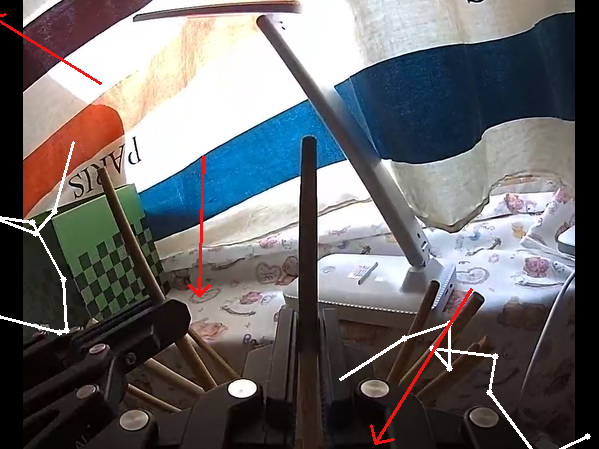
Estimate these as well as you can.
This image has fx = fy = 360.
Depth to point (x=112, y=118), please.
37.7 cm
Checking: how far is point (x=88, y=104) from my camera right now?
34.3 cm
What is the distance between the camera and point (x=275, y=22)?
23.7 cm
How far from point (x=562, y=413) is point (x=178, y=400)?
37.6 cm
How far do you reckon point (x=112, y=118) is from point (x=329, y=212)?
28.6 cm
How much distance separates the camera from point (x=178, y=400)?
30.0 cm
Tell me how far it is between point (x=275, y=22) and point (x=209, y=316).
26.0 cm
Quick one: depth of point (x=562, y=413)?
23.3 cm
